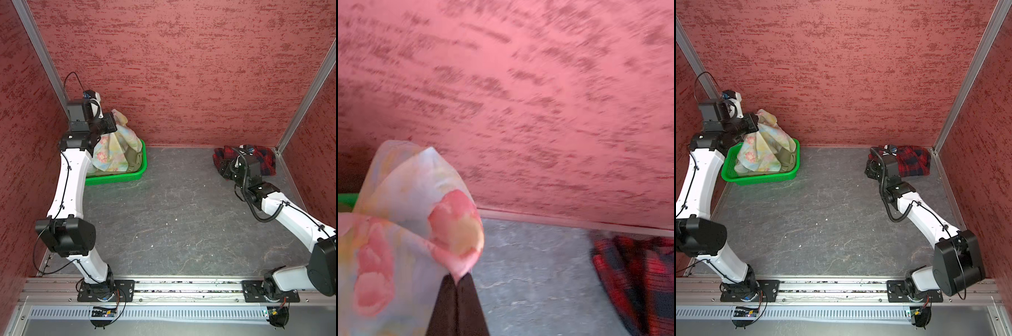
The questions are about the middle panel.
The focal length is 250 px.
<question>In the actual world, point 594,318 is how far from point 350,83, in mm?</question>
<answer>About 626mm apart.</answer>
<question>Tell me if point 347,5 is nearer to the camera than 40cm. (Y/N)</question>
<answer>Y</answer>
